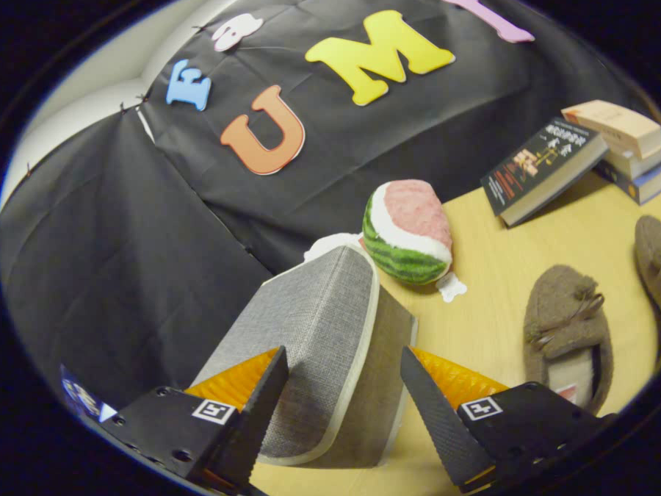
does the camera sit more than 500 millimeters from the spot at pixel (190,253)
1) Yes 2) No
1) Yes
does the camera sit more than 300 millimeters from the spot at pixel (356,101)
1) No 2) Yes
2) Yes
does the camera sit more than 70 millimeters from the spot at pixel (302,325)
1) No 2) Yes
2) Yes
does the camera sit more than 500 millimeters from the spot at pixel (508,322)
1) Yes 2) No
2) No
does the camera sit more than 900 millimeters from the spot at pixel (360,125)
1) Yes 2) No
2) No
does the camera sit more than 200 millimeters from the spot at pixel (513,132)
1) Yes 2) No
1) Yes
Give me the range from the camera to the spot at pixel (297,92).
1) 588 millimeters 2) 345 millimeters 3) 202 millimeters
1) 588 millimeters
